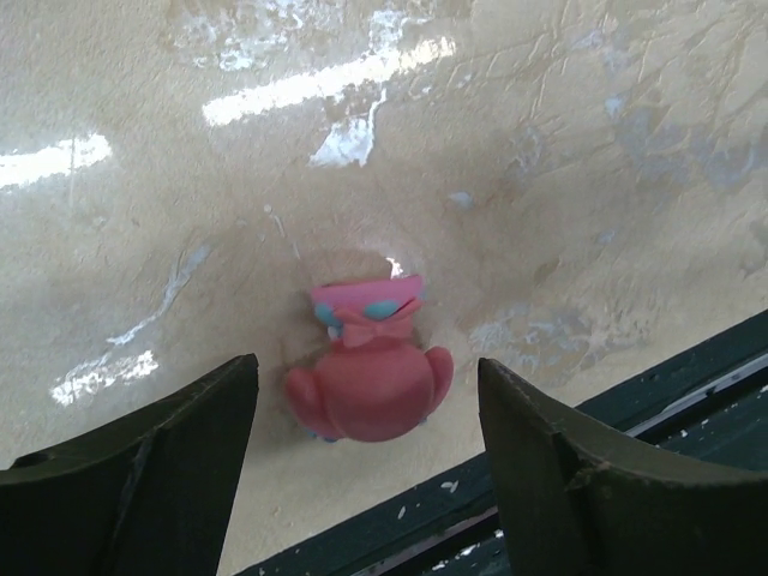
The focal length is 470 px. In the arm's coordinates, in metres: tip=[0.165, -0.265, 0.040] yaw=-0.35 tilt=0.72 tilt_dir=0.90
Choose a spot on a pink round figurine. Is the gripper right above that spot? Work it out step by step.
Pink round figurine: at (372, 382)
Going straight down, the gripper lands at: (363, 365)
Error right in the picture: about 0.003 m
Error up in the picture: about -0.004 m
Picture right, in the arm's axes = (cos(yaw), sin(yaw)) = (cos(-0.35), sin(-0.35)) = (0.939, -0.343)
Picture up, in the arm's axes = (-sin(yaw), cos(yaw)) = (0.343, 0.939)
Move = error right * picture right + error up * picture up = 0.003 * (0.939, -0.343) + (-0.004) * (0.343, 0.939) = (0.001, -0.005) m
Target = tip + move = (0.165, -0.265) + (0.001, -0.005) = (0.166, -0.270) m
Length of the move = sqrt(0.001^2 + (-0.005)^2) = 0.005 m
Lined up (within 0.02 m)? 0.005 < 0.02, so yes
